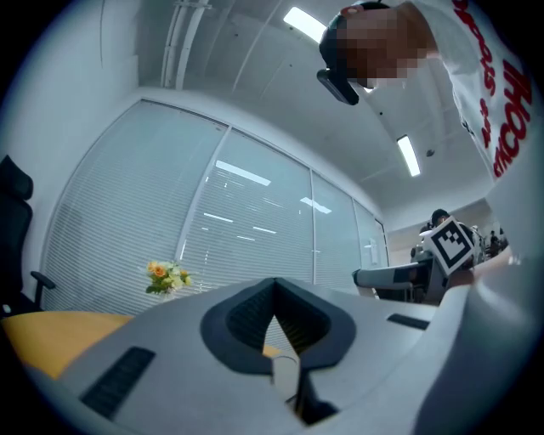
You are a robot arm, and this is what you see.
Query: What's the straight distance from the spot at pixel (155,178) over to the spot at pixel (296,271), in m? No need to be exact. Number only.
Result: 1.2
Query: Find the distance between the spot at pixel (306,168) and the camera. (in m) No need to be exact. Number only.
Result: 1.5
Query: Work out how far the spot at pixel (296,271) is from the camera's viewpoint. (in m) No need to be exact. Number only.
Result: 1.0
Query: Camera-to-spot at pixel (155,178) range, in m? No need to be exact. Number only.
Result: 0.7
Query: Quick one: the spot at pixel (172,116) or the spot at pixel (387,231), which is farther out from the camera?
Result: spot at pixel (387,231)
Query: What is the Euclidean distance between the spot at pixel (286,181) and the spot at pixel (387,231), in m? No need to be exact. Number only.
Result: 3.4
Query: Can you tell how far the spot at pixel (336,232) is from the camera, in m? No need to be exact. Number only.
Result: 1.4
